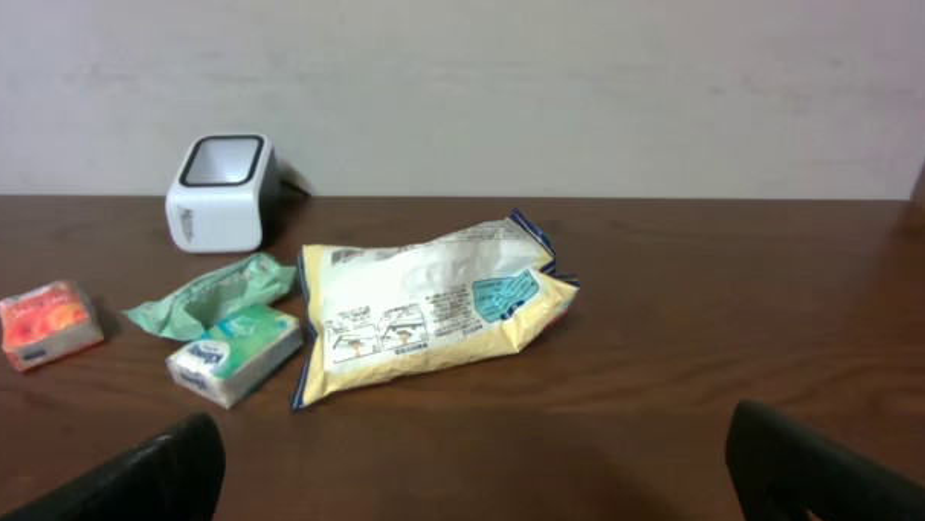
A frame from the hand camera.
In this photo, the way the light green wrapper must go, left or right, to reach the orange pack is left.
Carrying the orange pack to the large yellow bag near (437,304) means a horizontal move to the right in the frame.
